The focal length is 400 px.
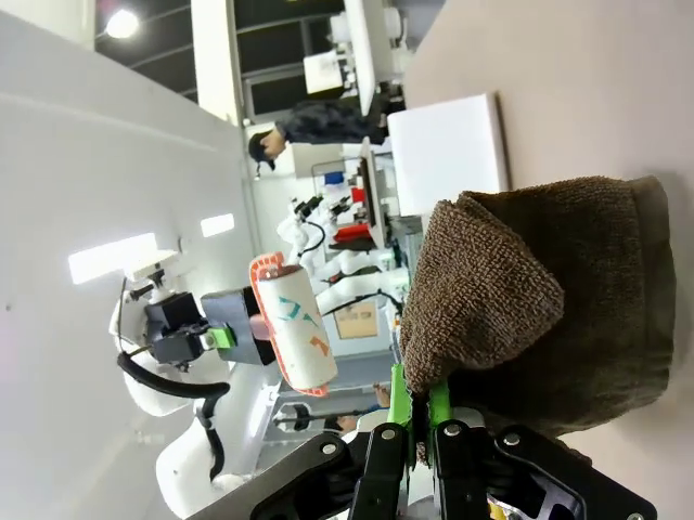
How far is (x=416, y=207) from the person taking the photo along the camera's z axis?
0.384 meters

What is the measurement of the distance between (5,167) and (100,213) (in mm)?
845

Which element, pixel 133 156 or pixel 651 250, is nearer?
pixel 651 250

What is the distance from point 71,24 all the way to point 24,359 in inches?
158.91

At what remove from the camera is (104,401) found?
1.968 meters

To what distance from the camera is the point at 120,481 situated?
1885 millimetres

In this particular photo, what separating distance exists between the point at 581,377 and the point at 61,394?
223.9cm

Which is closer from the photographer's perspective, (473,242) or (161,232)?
(473,242)

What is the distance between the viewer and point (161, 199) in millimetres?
3070

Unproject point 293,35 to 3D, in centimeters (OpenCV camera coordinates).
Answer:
(-68.0, -335.9, 490.4)

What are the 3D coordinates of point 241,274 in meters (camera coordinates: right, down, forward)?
(-1.241, 0.036, 4.805)

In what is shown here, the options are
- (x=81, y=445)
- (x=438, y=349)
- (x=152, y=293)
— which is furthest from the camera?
(x=81, y=445)

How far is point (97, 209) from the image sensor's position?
219.1 centimetres

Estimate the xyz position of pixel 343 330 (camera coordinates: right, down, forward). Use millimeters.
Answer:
(16, 494, 3269)

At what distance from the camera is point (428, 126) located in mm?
365

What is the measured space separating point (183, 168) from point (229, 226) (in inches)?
46.13

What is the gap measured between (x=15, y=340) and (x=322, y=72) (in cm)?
431.9

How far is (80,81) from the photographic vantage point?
2.008 m

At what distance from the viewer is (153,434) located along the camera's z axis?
7.780ft

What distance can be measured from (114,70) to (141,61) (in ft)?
9.074

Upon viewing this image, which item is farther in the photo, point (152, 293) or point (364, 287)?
point (364, 287)

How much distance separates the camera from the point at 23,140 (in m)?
1.521

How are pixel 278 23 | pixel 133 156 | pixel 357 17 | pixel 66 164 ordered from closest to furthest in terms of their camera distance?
pixel 357 17 < pixel 66 164 < pixel 133 156 < pixel 278 23
